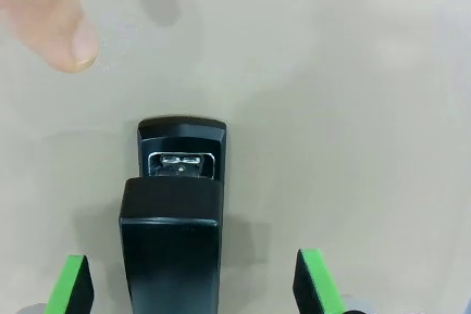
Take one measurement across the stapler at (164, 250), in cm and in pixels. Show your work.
Actual size ~ 2.8 cm
Endpoints: (121, 248), (221, 253)
Apparent size = sqrt((221 - 121)**2 + (253 - 248)**2) = 100 px
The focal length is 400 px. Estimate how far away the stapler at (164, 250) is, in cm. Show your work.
Depth = focal length * actual size / apparent size = 400 * 2.8 / 100 = 11.2 cm
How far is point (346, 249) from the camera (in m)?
0.167
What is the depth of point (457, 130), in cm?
14.3
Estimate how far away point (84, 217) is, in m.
0.167
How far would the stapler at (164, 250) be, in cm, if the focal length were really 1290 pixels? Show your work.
Depth = focal length * actual size / apparent size = 1290 * 2.8 / 100 = 36.1 cm
